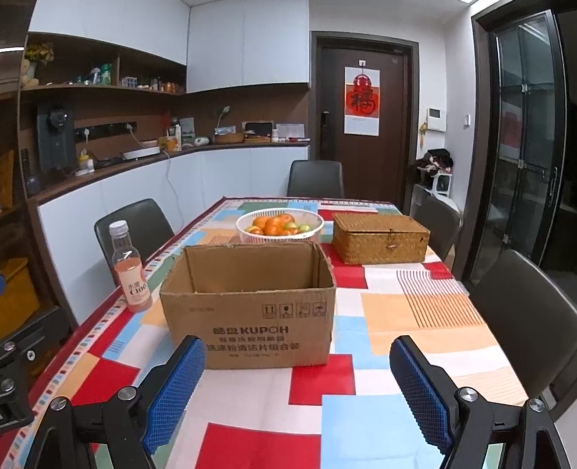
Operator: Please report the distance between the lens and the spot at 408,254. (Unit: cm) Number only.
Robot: 69.9
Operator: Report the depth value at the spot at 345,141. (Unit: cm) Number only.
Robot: 244.3
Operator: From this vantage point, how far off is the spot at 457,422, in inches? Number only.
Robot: 2.1
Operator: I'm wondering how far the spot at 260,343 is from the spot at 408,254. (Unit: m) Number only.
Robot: 0.517
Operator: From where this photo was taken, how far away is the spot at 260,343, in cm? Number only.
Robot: 35.5
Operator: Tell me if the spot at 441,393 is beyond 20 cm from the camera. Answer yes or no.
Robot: no
